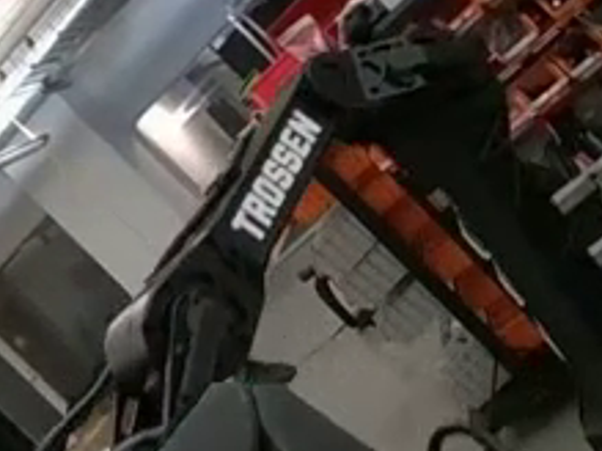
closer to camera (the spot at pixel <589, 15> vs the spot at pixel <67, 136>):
The spot at pixel <589, 15>
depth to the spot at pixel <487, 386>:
2.96m
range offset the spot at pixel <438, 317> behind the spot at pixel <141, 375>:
2.55m
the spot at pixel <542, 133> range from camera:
2.19m
